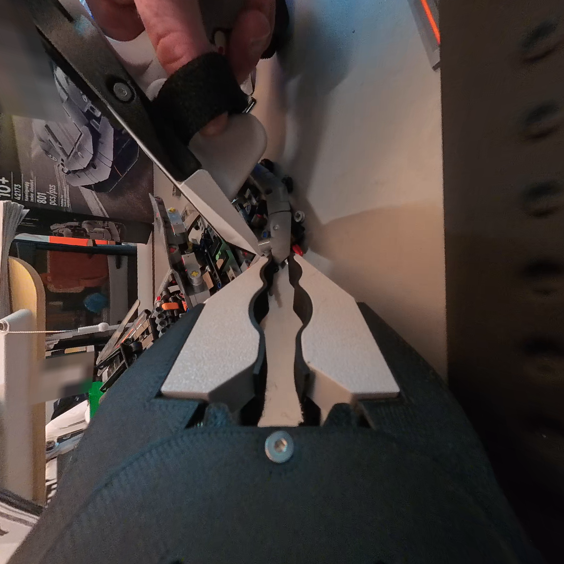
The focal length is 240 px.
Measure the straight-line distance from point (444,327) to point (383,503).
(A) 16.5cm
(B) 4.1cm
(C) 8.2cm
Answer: (C) 8.2cm
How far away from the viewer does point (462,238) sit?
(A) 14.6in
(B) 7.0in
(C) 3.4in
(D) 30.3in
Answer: (C) 3.4in
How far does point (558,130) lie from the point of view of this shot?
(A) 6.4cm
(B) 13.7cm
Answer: (A) 6.4cm
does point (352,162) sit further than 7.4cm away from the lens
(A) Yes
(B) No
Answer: (A) Yes
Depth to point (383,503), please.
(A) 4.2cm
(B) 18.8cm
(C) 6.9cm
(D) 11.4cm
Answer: (A) 4.2cm
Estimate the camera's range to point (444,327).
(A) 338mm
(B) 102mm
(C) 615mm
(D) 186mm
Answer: (B) 102mm
